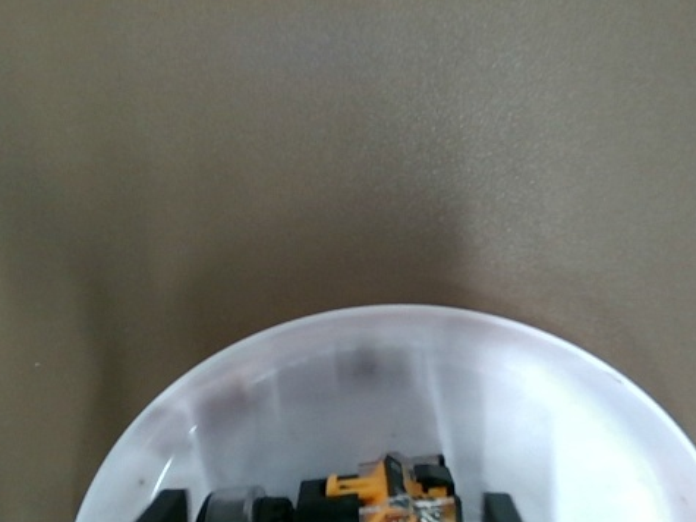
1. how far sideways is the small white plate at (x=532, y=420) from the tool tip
Right 0.053 metres.
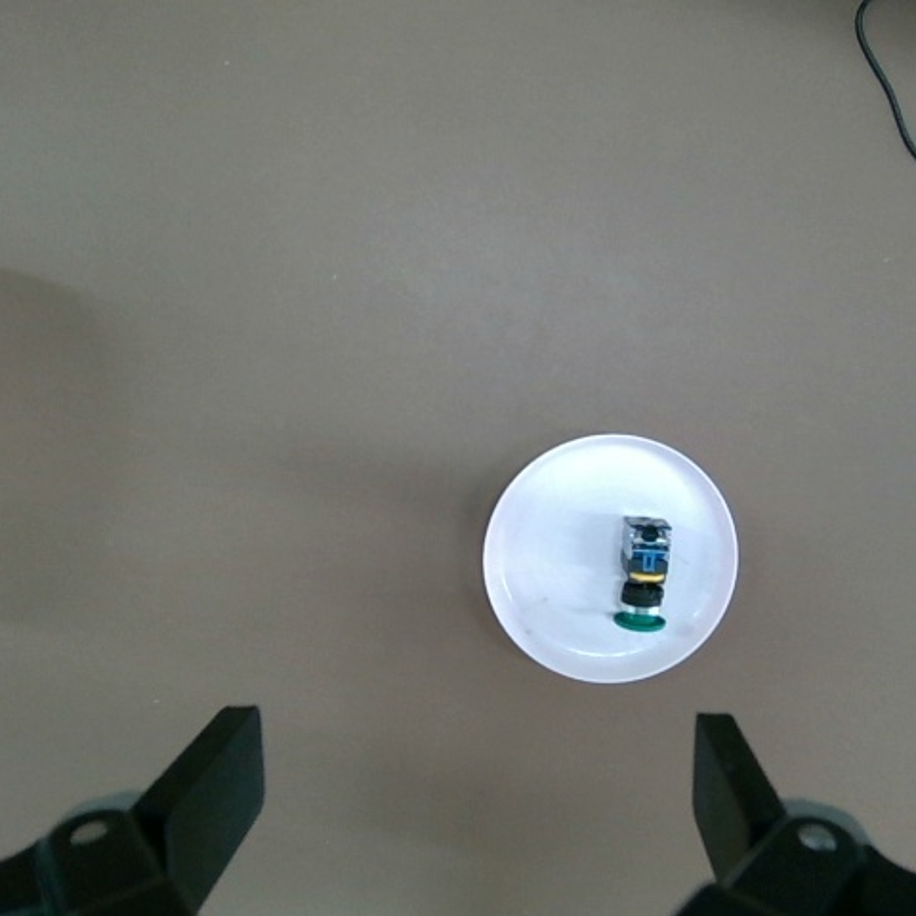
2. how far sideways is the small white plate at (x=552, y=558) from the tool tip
Right 0.029 metres.
